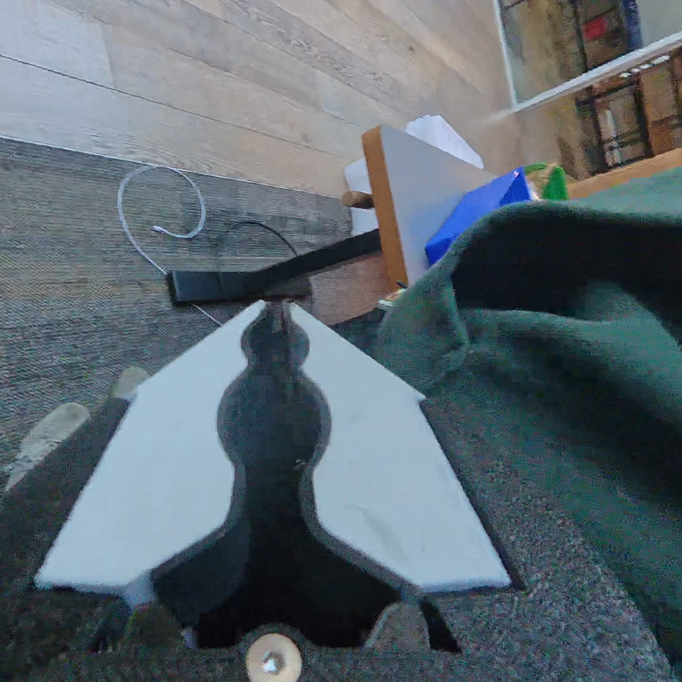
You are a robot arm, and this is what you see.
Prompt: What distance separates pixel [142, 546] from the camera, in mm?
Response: 64 mm.

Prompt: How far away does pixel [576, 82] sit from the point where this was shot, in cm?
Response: 411.0 cm.

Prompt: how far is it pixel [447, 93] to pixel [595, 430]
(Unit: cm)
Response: 350.3 cm.

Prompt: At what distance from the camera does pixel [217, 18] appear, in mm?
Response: 1493 mm.

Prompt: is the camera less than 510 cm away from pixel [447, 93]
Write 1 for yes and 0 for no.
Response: 1

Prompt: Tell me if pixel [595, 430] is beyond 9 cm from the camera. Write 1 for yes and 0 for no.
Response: 1

